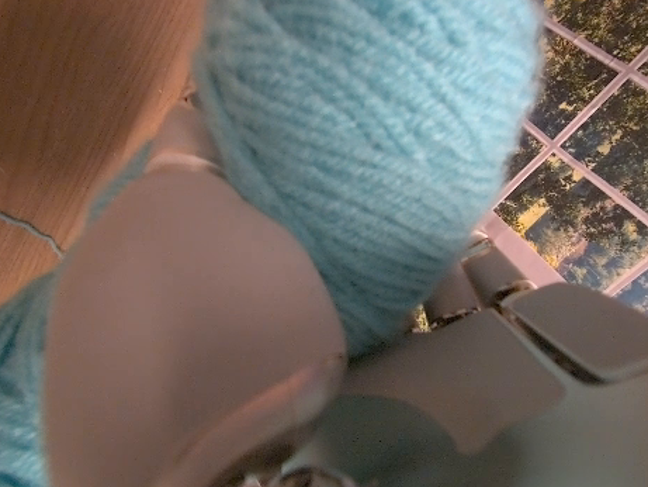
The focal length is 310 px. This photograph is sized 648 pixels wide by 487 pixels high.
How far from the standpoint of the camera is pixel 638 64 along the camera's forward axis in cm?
43.2

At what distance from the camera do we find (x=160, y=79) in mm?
336

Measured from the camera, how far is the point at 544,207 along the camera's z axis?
18.68 inches

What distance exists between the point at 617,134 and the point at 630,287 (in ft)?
0.69

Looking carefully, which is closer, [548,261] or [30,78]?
[30,78]

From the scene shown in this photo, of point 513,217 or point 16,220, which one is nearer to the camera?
point 16,220

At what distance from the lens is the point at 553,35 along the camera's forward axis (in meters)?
0.49

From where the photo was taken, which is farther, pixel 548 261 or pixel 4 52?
pixel 548 261

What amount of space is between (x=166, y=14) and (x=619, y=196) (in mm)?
603

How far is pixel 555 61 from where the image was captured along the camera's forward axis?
1.598 ft

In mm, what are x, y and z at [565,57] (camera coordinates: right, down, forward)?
(386, -273, 481)

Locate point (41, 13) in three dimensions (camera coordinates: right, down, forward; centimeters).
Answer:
(-20.8, -15.6, 25.3)

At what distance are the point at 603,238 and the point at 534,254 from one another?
9.1 cm

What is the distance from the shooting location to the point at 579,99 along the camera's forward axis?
18.33 inches

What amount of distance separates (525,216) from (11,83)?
0.62 meters

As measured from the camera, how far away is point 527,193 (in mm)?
488

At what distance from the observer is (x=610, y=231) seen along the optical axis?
43.2 centimetres

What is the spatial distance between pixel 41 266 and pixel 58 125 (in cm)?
17.9

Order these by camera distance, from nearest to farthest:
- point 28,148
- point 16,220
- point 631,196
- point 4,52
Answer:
point 4,52 → point 28,148 → point 16,220 → point 631,196

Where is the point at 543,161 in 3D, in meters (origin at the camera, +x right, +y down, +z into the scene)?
(0.353, -0.121, 0.482)

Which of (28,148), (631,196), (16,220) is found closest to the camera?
(28,148)

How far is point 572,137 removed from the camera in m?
0.47
